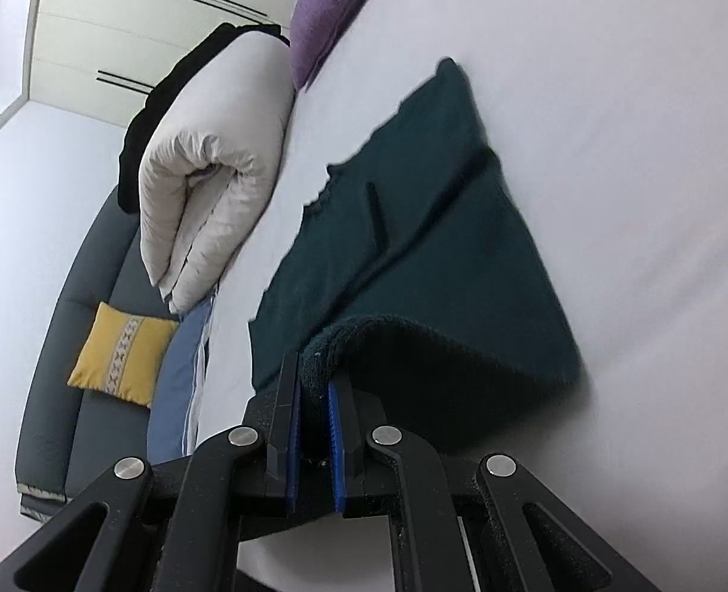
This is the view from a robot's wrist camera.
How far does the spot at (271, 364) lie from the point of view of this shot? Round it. Roughly 0.60 m from the viewpoint.
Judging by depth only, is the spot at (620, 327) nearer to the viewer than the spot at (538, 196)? yes
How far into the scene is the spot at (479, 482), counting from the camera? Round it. Depth: 0.07 m.
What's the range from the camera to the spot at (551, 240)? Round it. About 0.23 m.
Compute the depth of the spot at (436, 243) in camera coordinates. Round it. Looks like 0.33 m.
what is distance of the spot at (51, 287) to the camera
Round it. About 1.65 m from the camera.
